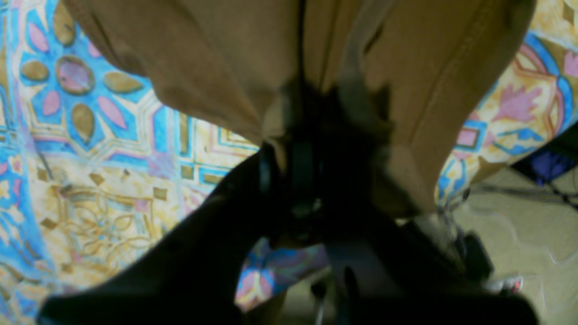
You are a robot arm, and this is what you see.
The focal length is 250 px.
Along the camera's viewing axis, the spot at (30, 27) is 9.9 centimetres out.
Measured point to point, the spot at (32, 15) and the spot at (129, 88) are 4.6 centimetres apart.
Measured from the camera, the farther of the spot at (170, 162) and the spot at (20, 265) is the spot at (20, 265).
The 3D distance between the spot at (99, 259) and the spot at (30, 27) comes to 12.1 centimetres.
